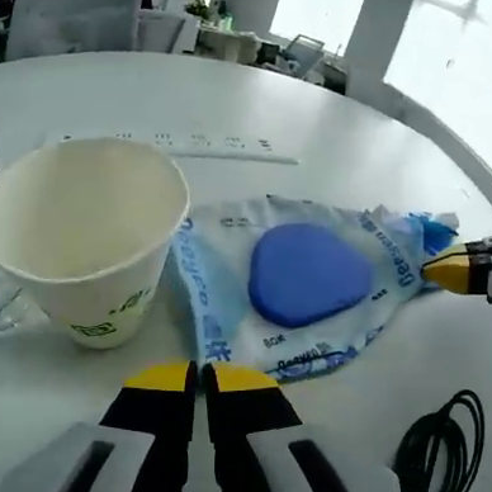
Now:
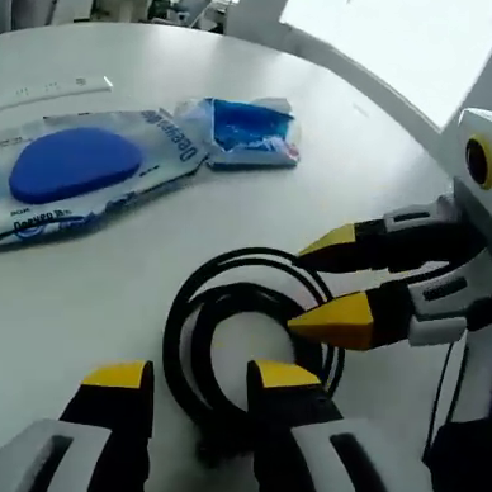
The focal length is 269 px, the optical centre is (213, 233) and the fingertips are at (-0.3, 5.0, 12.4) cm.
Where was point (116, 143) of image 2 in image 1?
[347, 254]
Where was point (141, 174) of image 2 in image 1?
[373, 298]
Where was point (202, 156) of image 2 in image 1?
[418, 284]
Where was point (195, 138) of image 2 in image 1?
[411, 262]
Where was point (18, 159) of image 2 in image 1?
[253, 254]
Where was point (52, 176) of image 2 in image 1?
[305, 294]
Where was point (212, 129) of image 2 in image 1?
[422, 253]
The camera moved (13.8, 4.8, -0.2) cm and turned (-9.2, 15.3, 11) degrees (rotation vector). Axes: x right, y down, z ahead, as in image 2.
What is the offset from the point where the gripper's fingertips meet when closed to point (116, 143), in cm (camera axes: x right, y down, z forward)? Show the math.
In image 1: (347, 254)
Lens distortion: too large to triangulate
Depth by eye ≈ 21.6 cm
Right of the camera ≈ -8.5 cm
Down from the camera ≈ -7.9 cm
Offset = (right, down, depth) - fingertips = (-8.5, -7.9, 21.6) - (-0.3, 5.0, 12.4) = (-8.2, -12.9, 9.2) cm
Between the fingers? no
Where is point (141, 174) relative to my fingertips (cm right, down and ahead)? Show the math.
In image 1: (373, 298)
Lens distortion: too large to triangulate
Depth by eye ≈ 21.1 cm
Right of the camera ≈ -5.9 cm
Down from the camera ≈ -4.9 cm
Offset = (right, down, depth) - fingertips = (-5.9, -4.9, 21.1) - (-0.3, 5.0, 12.4) = (-5.6, -9.9, 8.7) cm
Between the fingers? no
